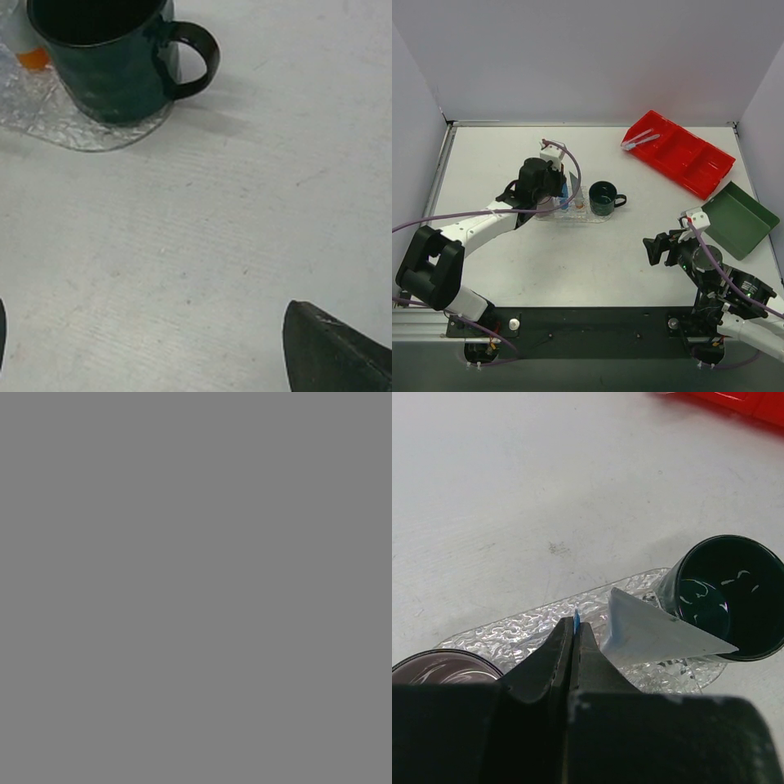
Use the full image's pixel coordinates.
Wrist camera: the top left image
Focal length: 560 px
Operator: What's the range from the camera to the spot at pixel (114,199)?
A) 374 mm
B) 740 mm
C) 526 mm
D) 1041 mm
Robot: A)
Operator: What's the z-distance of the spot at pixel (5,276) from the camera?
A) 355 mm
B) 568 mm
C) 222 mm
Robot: A)
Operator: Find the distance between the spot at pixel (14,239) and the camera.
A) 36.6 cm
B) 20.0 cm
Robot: A)
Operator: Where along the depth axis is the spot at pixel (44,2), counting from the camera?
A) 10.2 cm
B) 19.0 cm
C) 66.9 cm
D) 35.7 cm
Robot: D)
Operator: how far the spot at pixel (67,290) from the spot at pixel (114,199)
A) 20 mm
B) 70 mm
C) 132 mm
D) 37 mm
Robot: B)
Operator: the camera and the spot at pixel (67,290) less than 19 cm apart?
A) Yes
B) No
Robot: B)
